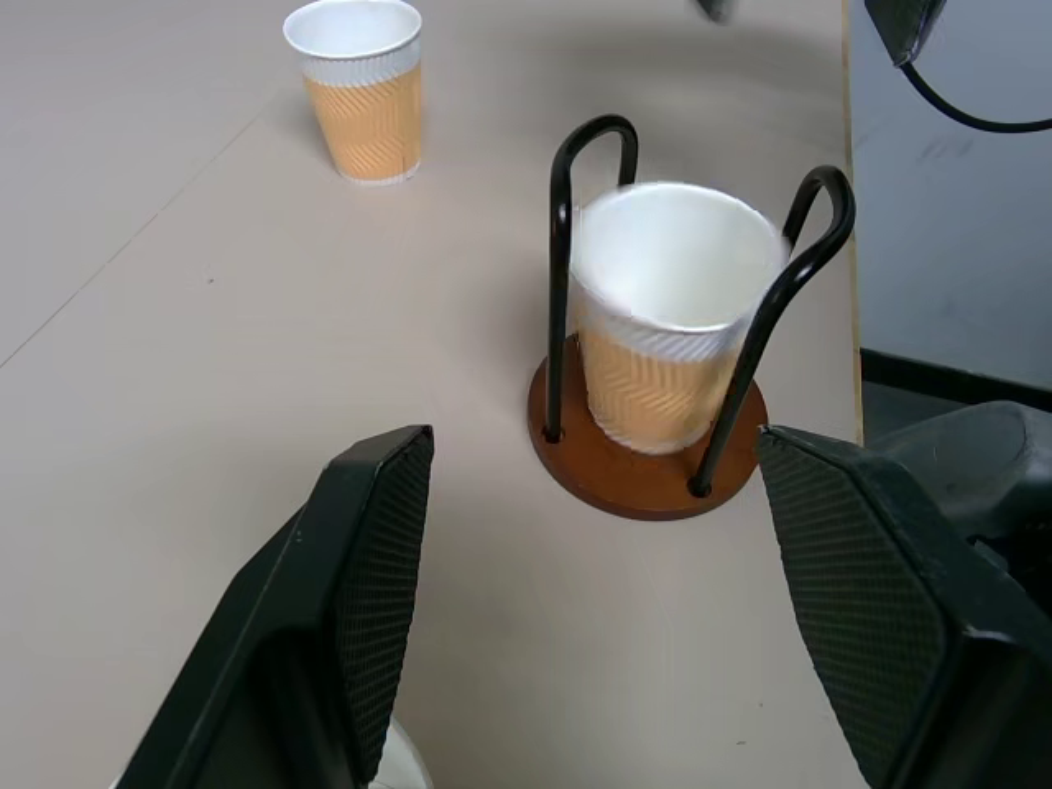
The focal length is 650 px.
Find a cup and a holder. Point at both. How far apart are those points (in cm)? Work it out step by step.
Cup: pixel (352, 97), depth ≈ 34.3 cm
Holder: pixel (618, 480), depth ≈ 26.5 cm
Gap across the image ≈ 23.4 cm
Depth gap = 34.3 - 26.5 = 7.8 cm
Distance = √(gap across the image² + depth gap²) = √(23.4² + 7.8²) = 24.7 cm
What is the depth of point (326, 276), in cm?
35.2
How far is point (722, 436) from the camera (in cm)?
23.0
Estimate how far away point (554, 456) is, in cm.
27.3
